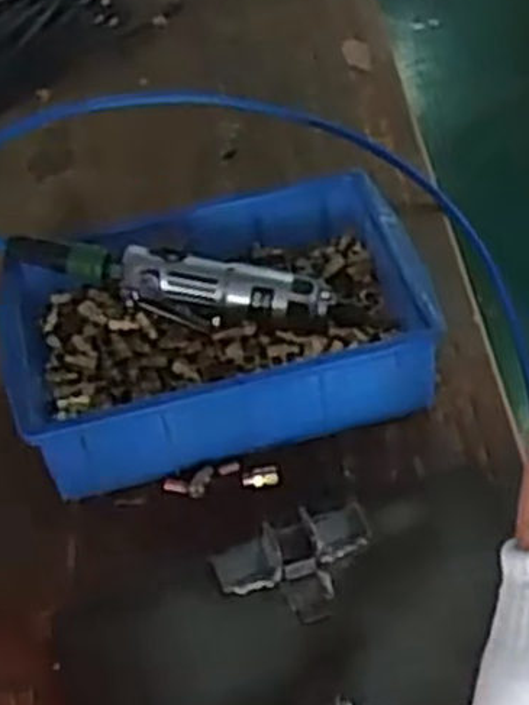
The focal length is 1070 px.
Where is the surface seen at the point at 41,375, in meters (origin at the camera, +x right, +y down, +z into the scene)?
(-0.161, 0.017, 0.782)

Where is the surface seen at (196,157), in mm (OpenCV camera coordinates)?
(-63, -184, 1015)

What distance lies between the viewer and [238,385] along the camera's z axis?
700 mm

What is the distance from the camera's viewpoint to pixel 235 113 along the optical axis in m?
0.975

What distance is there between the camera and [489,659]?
428 mm

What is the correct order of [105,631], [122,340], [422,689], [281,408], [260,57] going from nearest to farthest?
1. [422,689]
2. [105,631]
3. [281,408]
4. [122,340]
5. [260,57]

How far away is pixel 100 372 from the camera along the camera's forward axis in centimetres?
79.3

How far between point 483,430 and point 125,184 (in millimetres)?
457

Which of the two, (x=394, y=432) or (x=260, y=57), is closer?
(x=394, y=432)

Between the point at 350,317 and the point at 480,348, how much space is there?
104 mm

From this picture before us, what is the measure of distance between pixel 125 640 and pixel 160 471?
129 mm

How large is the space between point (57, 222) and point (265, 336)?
1.178 ft

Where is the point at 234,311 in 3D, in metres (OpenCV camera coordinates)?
(-0.022, -0.029, 0.786)

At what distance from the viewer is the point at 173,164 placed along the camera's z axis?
3.343ft

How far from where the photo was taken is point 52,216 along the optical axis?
105.3 centimetres

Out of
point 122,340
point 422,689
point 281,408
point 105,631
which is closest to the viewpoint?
point 422,689

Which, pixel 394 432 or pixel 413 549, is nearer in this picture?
pixel 413 549

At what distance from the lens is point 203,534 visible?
69.6 centimetres

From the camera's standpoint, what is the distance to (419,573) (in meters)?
0.641

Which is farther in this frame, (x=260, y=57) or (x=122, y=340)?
(x=260, y=57)

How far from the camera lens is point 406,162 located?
95.4 cm

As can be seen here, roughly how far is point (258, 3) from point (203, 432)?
25.75 inches

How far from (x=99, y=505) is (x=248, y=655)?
163 mm
